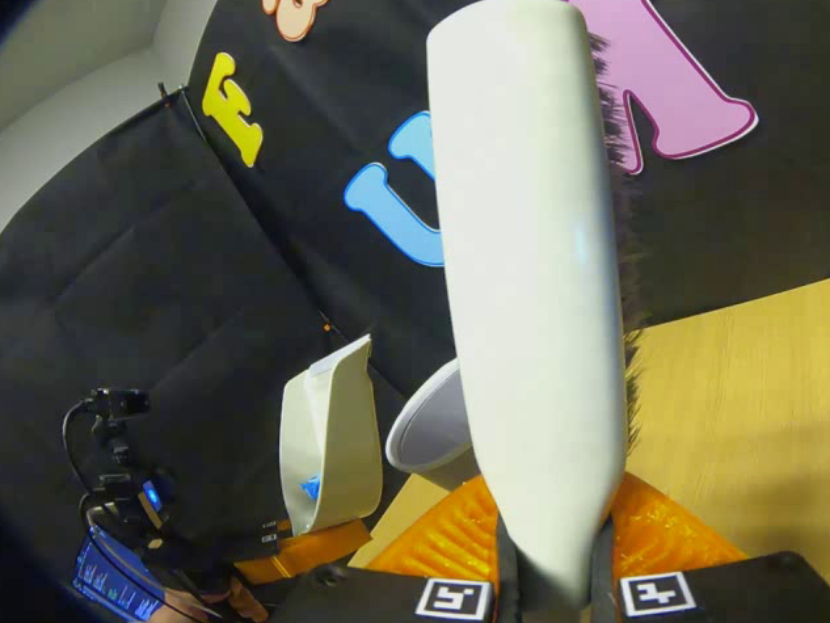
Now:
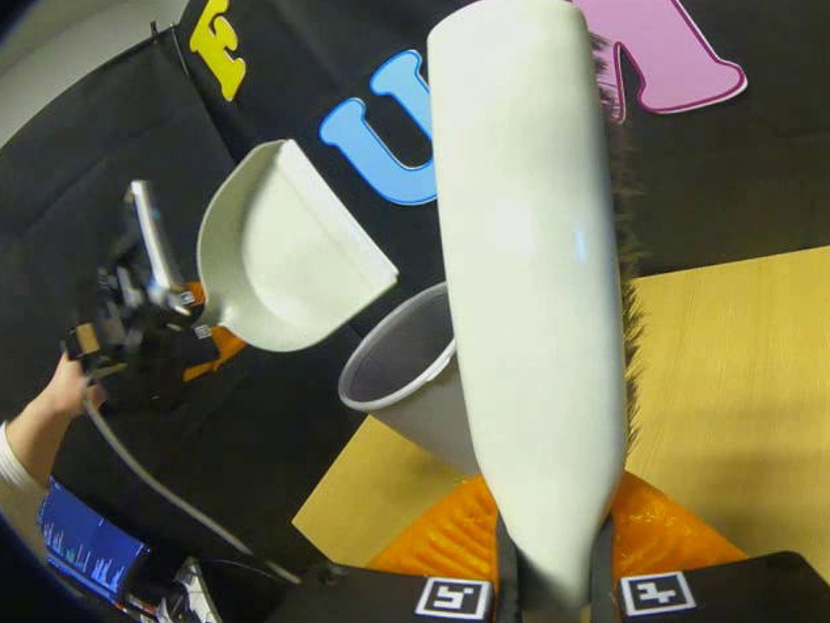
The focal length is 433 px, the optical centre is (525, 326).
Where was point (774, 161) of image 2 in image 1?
[792, 193]
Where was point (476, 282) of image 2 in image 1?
moved
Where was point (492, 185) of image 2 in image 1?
moved
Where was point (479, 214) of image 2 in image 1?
moved
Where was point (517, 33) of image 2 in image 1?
moved
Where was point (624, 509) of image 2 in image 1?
on the gripper
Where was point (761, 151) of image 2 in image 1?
[778, 184]
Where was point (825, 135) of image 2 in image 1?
out of view
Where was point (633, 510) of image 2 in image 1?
on the gripper
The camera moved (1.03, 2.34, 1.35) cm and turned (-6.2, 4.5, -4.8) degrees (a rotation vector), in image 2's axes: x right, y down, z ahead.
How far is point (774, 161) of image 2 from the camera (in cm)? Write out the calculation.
Match in image 1: (792, 193)
Lens distortion: too large to triangulate
Estimated depth ~ 50.6 cm
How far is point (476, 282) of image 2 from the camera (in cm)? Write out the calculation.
Match in image 1: it moved, so can't triangulate
Estimated depth ~ 8.4 cm
